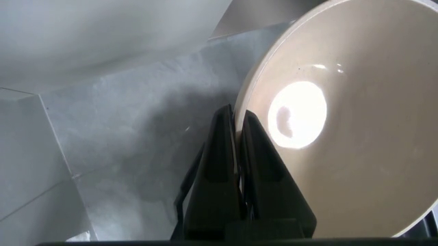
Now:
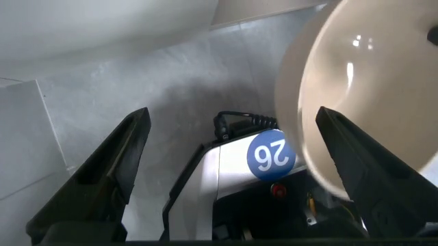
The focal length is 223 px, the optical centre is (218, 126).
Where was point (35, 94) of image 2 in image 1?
[39, 107]
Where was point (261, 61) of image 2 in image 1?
[246, 69]
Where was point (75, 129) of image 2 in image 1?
[79, 139]
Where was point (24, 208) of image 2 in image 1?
[42, 214]
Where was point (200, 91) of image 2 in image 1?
[195, 97]
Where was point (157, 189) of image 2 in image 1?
[159, 191]
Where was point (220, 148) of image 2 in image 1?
hidden
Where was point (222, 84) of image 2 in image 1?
[214, 90]
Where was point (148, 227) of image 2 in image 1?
[152, 229]
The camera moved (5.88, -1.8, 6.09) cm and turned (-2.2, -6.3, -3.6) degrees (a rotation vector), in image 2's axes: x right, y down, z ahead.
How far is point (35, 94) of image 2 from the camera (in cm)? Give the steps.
Match in image 1: (39, 107)
Lens distortion: small
With the camera's turn undone = (39, 107) rotated by (2.2, 6.3, 3.6) degrees = (77, 90)
Disparity in x = 77 − 35 = 42 px
Pixels from centre = 77 − 218 = -141 px
Depth = (focal length × move right − pixels from centre × move ahead) / disparity = (223 × 5.88 − (-141) × 6.09) / 42 = (1311.24 − (-858.69)) / 42 = 2169.93 / 42 = 51.7 cm
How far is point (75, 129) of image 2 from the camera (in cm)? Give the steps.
Match in image 1: (79, 139)
Lens distortion: small
With the camera's turn undone = (79, 139) rotated by (2.2, 6.3, 3.6) degrees = (111, 122)
Disparity in x = 111 − 75 = 36 px
Pixels from centre = 111 − 218 = -107 px
Depth = (focal length × move right − pixels from centre × move ahead) / disparity = (223 × 5.88 − (-107) × 6.09) / 36 = (1311.24 − (-651.63)) / 36 = 1962.87 / 36 = 54.5 cm
